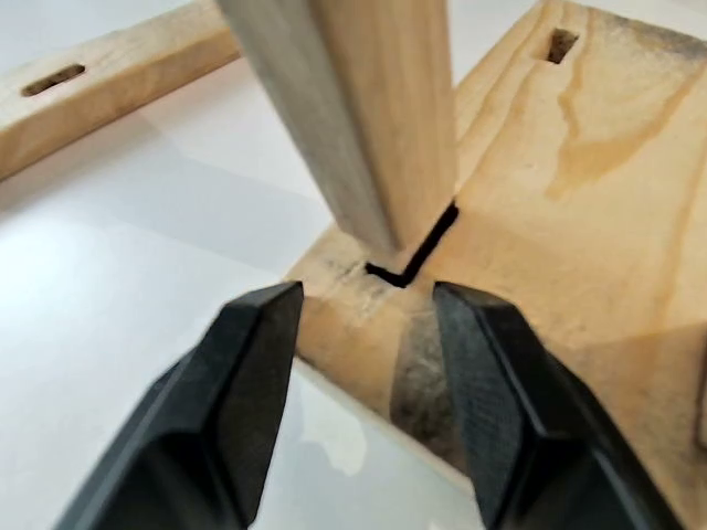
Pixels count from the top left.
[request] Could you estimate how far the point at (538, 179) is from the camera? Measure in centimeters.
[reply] It's roughly 12.1 cm from the lens.
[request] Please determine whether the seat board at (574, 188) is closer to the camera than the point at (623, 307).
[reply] No
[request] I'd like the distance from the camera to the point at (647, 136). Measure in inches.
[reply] Looks like 5.0 in.
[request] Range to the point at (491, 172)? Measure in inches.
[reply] 4.9 in from the camera.
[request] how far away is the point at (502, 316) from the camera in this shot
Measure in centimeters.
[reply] Roughly 6.9 cm from the viewpoint.
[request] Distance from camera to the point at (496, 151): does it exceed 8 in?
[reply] No
